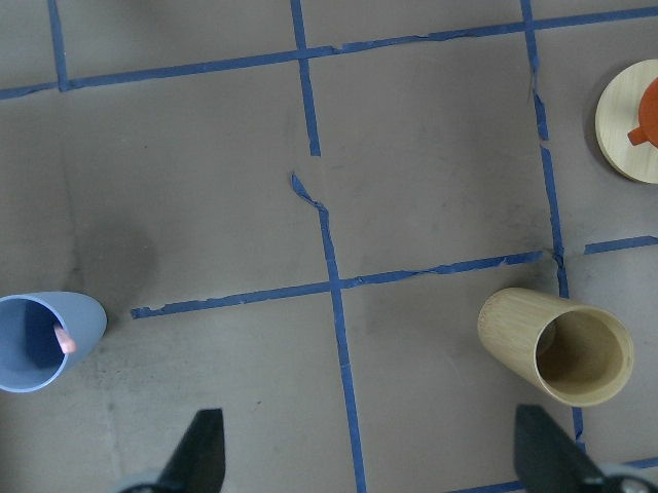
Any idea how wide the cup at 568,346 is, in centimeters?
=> 7.5 cm
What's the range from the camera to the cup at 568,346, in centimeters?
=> 46.0 cm
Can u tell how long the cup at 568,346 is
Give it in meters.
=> 0.143 m
